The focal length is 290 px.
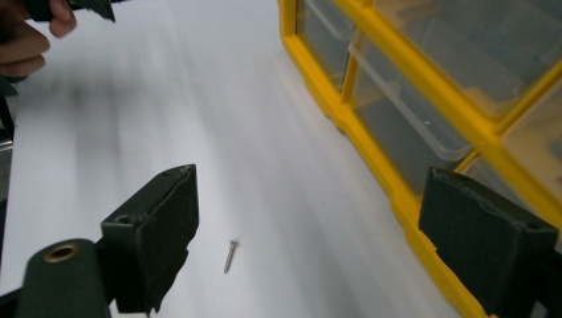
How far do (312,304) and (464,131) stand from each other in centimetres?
15.1

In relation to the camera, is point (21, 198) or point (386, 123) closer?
point (386, 123)

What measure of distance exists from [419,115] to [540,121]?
61mm

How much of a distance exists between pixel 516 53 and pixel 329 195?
0.163 meters

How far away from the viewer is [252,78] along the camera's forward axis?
0.338 meters

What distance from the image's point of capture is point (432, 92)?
159mm

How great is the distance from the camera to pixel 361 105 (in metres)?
0.253

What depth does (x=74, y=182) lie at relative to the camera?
270 millimetres

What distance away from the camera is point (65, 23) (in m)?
0.248

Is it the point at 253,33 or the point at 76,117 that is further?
the point at 253,33

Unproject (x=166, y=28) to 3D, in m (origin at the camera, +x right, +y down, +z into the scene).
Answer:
(-0.158, -0.181, 0.397)

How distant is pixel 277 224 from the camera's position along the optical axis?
0.240 meters

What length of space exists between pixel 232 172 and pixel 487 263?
0.724ft

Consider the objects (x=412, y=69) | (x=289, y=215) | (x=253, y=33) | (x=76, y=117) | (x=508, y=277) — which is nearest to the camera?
(x=508, y=277)

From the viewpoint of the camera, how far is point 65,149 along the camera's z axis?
0.291 m

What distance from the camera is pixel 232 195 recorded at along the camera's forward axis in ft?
0.842

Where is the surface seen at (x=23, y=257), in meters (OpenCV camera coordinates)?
(-0.209, 0.080, 0.233)

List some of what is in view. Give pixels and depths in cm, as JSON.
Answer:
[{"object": "screw", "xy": [229, 257], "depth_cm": 22.6}]
